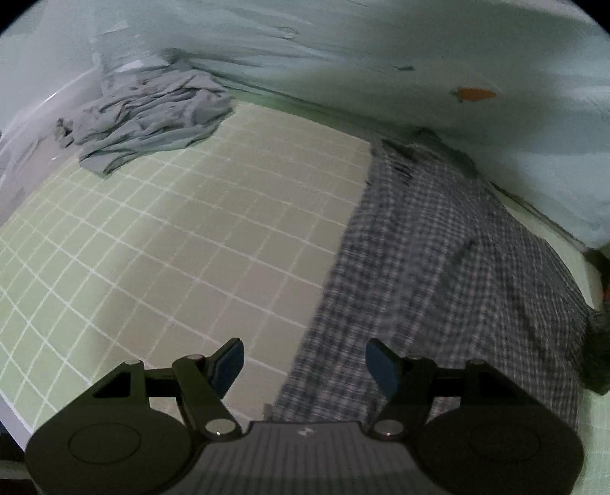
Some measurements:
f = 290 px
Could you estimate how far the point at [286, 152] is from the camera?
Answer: 0.384 m.
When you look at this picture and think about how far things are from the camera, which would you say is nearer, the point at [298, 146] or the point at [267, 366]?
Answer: The point at [267, 366].
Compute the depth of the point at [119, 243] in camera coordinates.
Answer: 0.255 m.
